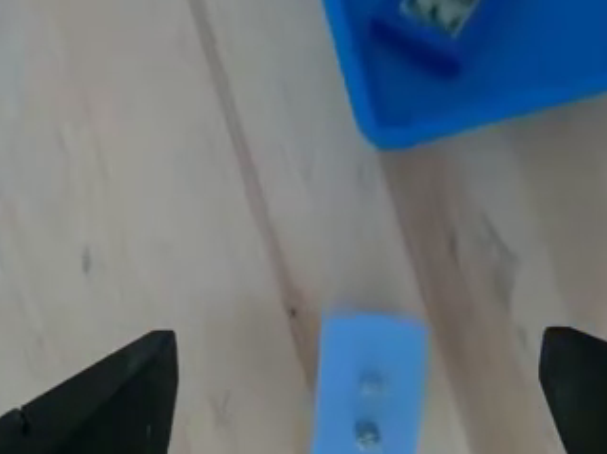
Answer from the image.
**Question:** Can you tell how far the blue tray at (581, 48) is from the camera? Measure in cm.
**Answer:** 21.2 centimetres

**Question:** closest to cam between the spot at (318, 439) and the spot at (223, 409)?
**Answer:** The spot at (318, 439)

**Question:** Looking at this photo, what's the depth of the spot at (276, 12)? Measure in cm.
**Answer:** 22.2 centimetres

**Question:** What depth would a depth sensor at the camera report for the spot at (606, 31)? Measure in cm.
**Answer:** 21.2 centimetres

